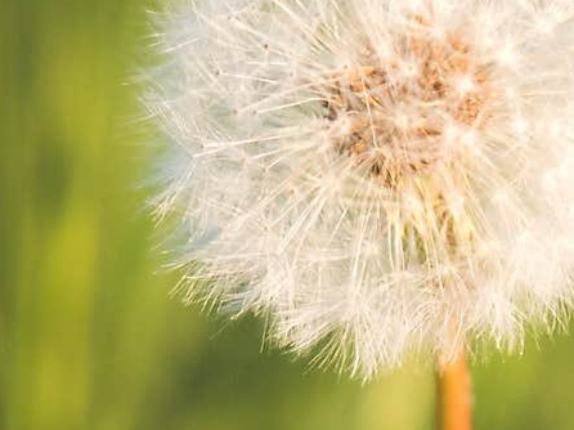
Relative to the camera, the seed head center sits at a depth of 7in.
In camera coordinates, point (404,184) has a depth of 6in.
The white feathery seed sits 7in from the camera.
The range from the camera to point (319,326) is 6in.
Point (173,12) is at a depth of 7in.
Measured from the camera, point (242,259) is 7in away.
